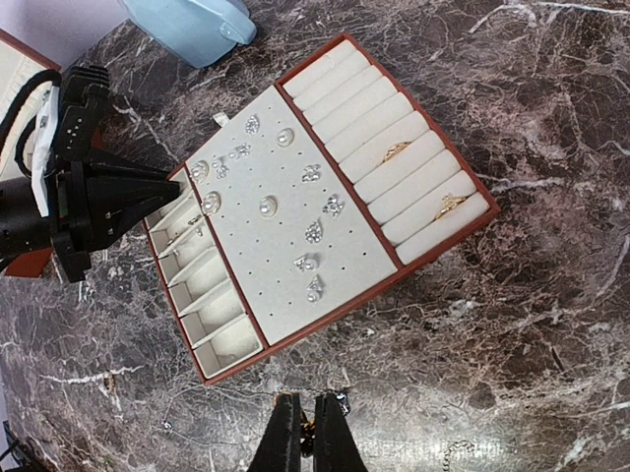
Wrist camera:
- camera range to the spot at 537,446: 0.14m
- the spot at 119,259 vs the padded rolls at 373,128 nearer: the padded rolls at 373,128
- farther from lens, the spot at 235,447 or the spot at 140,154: the spot at 140,154
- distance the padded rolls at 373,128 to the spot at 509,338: 0.14m
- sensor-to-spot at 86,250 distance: 0.21m
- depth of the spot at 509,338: 0.16m
